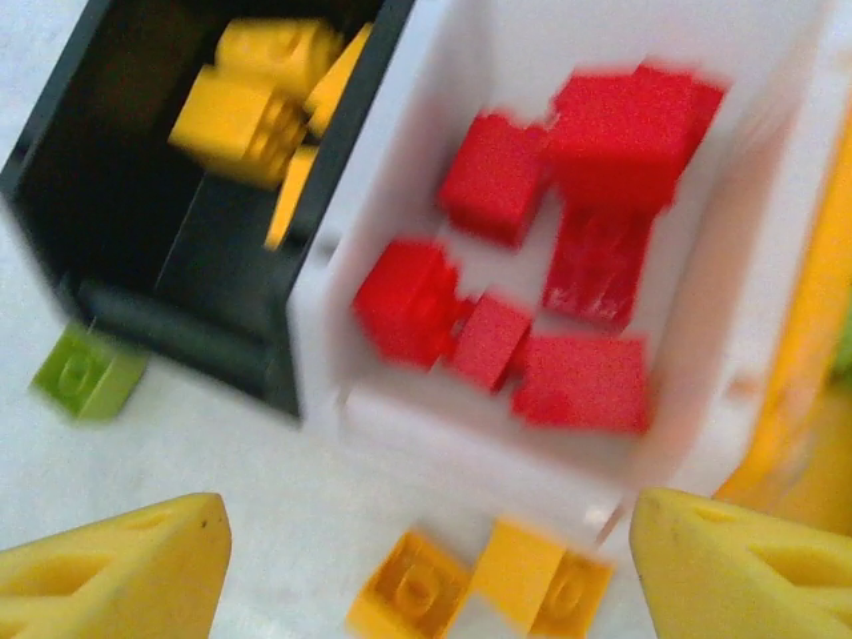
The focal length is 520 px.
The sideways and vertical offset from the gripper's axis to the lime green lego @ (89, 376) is 145 mm to the left and 48 mm down.
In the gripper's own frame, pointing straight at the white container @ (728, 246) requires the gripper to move up.
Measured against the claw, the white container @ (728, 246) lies right.
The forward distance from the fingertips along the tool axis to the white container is 79 mm.
